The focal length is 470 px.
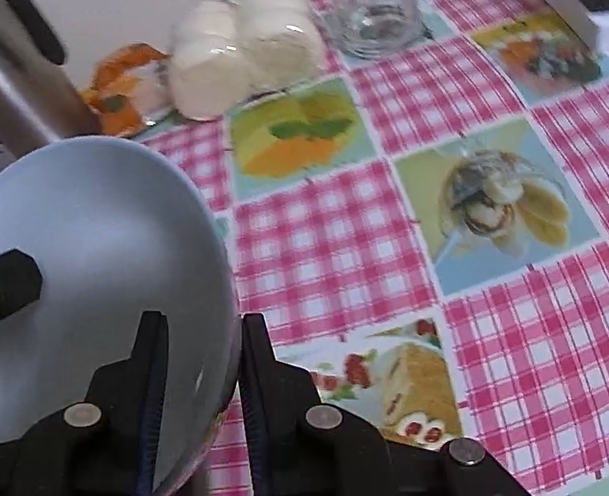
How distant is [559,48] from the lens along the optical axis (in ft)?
1.174

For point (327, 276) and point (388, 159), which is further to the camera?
point (388, 159)

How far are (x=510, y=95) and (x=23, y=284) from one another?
0.358m

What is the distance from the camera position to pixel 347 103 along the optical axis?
0.390 metres

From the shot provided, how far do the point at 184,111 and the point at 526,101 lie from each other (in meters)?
0.301

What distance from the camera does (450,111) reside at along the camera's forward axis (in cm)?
35.1

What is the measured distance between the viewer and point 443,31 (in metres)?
0.418

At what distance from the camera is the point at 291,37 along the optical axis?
377mm

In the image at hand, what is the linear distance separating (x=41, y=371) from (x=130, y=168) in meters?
0.075

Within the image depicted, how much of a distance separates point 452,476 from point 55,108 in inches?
18.43

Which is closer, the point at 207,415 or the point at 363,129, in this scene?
the point at 207,415

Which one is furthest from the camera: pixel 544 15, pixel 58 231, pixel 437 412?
pixel 544 15

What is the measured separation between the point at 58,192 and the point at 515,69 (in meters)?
0.367

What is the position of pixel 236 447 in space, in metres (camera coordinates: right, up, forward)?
(-0.034, -0.116, 0.255)

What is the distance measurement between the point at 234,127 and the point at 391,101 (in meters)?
0.142

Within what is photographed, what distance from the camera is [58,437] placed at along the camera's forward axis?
6.6 centimetres

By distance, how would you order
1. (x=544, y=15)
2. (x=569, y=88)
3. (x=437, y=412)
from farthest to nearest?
(x=544, y=15) > (x=569, y=88) > (x=437, y=412)

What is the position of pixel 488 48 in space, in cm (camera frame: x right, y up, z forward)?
(17.7, 17.2, 38.2)

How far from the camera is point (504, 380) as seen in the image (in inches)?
9.36

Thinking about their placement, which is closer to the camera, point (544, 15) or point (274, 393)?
point (274, 393)

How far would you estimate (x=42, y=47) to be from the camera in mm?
338

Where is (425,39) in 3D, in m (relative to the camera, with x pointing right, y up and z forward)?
(0.126, 0.195, 0.419)

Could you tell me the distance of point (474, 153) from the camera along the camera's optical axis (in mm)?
326
